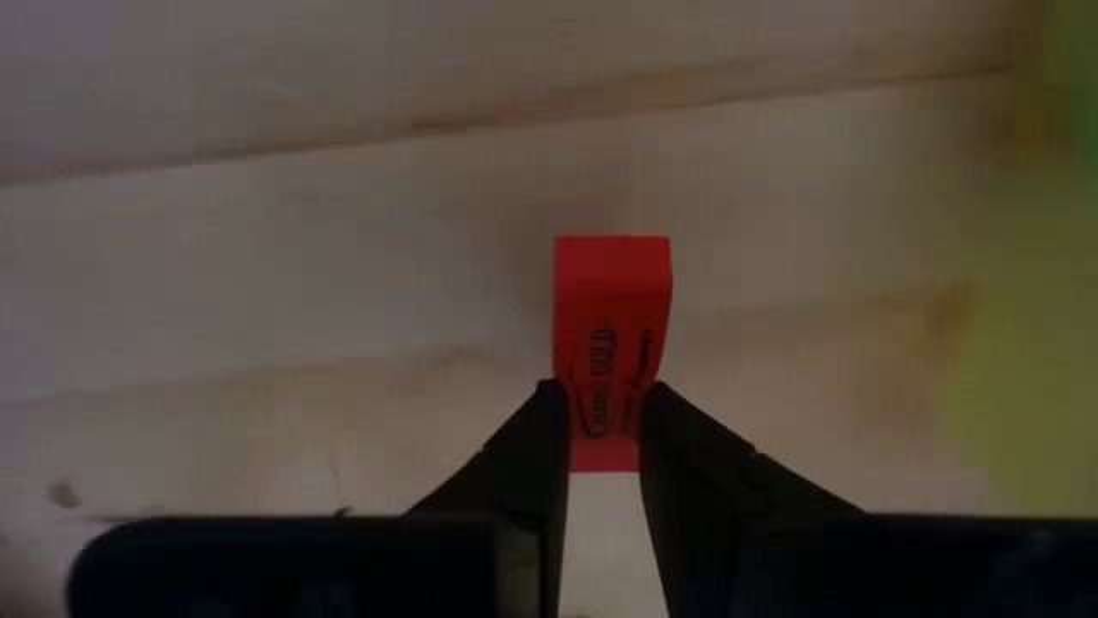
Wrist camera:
[request] If I'm looking through this camera, how far away is the pale wooden table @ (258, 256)?
[reply] It's roughly 104 mm from the lens.
[request] How wide is the small red eraser block, so I know how far to open the claw?
[reply] Just about 18 mm.
[request] Guess how far the small red eraser block is from the lens.
[reply] Close to 92 mm.
